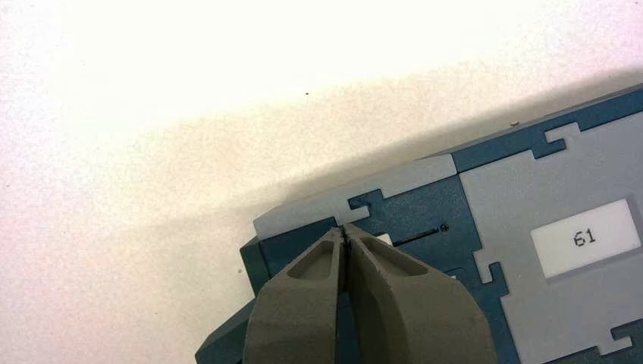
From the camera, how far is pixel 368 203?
0.510ft

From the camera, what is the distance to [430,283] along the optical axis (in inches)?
3.26

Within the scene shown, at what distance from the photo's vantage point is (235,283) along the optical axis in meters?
0.245

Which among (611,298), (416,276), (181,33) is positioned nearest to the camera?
(416,276)

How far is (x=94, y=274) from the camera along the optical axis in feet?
0.800

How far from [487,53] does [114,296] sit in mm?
333

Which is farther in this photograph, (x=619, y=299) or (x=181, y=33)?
(x=181, y=33)

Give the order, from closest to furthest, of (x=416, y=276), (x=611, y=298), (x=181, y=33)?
1. (x=416, y=276)
2. (x=611, y=298)
3. (x=181, y=33)

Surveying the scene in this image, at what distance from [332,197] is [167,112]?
0.521 feet

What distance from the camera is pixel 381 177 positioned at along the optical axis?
156mm

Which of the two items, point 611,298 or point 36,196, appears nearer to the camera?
point 611,298

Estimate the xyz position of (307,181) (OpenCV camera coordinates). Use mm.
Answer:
(-10, -2, 245)

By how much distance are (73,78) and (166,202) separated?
0.116 meters

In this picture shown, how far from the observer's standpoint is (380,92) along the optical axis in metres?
0.244

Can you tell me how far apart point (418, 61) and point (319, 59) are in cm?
7.4

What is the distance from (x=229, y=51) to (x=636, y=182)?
0.837ft

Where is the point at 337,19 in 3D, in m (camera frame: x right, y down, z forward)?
(0.012, -0.123, 0.242)

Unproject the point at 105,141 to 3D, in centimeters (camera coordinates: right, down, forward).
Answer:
(-16.1, -3.2, 24.3)

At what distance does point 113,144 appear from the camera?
24.3 centimetres

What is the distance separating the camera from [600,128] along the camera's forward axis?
0.511 ft

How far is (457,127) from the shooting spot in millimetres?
245
